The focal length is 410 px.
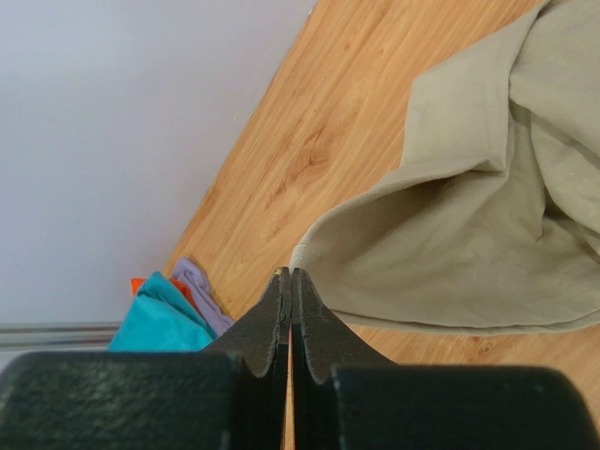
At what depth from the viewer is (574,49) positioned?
251 millimetres

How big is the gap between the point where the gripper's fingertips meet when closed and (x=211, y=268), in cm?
47.3

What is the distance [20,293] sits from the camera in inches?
22.77

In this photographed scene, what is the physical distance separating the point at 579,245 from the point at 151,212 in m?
0.536

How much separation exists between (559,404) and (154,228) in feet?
2.135

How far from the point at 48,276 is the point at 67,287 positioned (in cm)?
3.8

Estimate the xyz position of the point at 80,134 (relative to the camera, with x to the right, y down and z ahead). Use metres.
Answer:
(-0.266, -0.109, 0.486)

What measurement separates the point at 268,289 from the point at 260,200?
43.9 centimetres

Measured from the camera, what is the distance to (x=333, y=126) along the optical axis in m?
0.485

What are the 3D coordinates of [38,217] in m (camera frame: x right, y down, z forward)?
(-0.342, -0.009, 0.522)

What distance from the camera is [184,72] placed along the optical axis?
1.662 ft

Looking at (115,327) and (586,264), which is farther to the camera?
(115,327)

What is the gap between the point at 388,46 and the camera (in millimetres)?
448

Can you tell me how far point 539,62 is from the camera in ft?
0.856

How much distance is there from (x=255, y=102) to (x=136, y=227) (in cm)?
26.1

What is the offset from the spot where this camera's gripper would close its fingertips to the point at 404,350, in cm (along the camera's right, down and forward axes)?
(10.0, 9.7, 23.1)

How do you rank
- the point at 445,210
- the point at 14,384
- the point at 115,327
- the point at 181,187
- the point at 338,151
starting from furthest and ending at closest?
the point at 115,327, the point at 181,187, the point at 338,151, the point at 445,210, the point at 14,384

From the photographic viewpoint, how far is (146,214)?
0.608 metres

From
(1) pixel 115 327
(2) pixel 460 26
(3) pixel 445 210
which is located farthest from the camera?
(1) pixel 115 327

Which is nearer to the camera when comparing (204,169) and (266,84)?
(266,84)

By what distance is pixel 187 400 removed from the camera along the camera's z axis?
3.1 centimetres

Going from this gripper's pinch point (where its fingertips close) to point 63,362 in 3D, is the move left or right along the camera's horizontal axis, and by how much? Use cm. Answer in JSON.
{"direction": "left", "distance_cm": 1.6}

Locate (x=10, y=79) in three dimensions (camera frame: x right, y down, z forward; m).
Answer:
(-0.300, -0.151, 0.413)

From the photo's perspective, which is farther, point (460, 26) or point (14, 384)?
point (460, 26)

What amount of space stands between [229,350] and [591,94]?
264 mm

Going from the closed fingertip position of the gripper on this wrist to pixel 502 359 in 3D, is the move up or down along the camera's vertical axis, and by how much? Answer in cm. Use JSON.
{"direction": "down", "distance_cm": 8.7}

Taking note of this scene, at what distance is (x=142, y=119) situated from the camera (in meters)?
0.515
